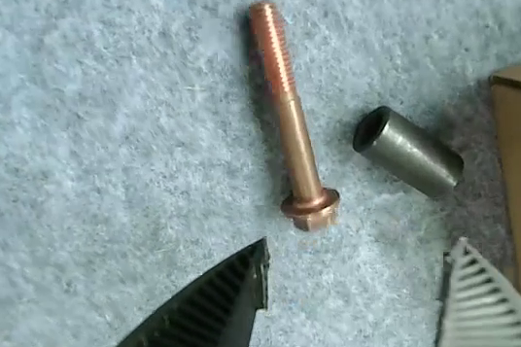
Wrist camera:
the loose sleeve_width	1.7 centimeters.
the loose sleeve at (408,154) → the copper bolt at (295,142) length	3.7 centimeters.
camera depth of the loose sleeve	14.2 centimeters.
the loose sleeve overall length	3.9 centimeters.
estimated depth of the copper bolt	14.3 centimeters.
